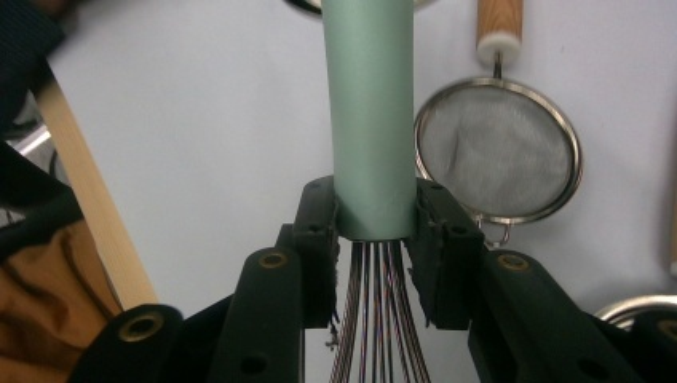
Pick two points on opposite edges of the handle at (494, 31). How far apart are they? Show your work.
Actual size ~ 2.0 cm
Opposite edges: (478, 31), (521, 33)
Apparent size = sqrt((521 - 478)**2 + (33 - 31)**2) = 43 px
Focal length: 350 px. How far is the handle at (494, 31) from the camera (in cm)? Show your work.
Distance from the camera = focal length * actual size / apparent size = 350 * 2.0 / 43 = 16.3 cm
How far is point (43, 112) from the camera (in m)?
0.262
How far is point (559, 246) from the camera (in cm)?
15.4
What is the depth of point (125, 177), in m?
0.219
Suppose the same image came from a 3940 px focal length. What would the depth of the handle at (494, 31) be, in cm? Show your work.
Distance from the camera = focal length * actual size / apparent size = 3940 * 2.0 / 43 = 183.3 cm
